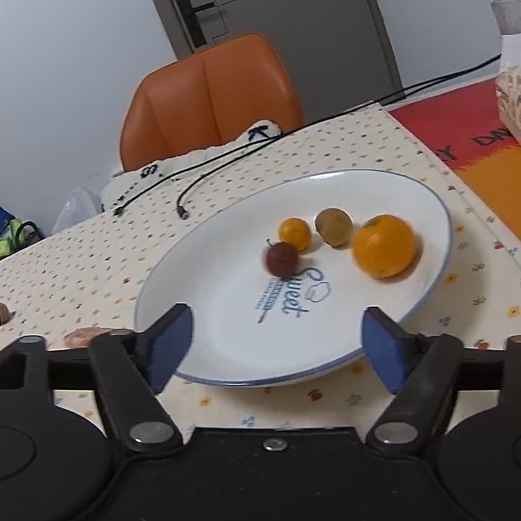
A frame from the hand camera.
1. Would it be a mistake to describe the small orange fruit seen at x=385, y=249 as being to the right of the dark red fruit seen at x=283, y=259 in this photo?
no
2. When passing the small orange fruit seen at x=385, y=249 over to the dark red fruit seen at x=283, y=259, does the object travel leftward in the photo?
yes
